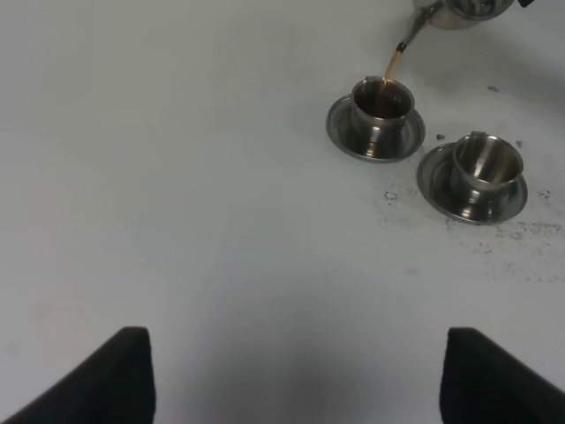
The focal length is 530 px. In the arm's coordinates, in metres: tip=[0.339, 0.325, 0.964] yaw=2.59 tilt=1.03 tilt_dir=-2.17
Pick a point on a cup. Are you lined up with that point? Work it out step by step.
Cup: at (487, 162)
Spot straight below the gripper: below the picture
Offset right in the picture ≈ 0.189 m
Offset up in the picture ≈ 0.260 m
Picture right, in the arm's axes = (cos(yaw), sin(yaw)) = (cos(2.59), sin(2.59)) = (-0.852, 0.524)
Picture up, in the arm's axes = (-sin(yaw), cos(yaw)) = (-0.524, -0.852)
Move = offset right × picture right + offset up × picture up = 0.189 × (-0.852, 0.524) + 0.260 × (-0.524, -0.852) = (-0.297, -0.122) m
Target = tip + move = (0.339, 0.325) + (-0.297, -0.122) = (0.042, 0.203) m
Distance to move = √((-0.297)² + (-0.122)²) = 0.321 m
Lined up (within 0.02 m)? 0.321 ≥ 0.02, so no
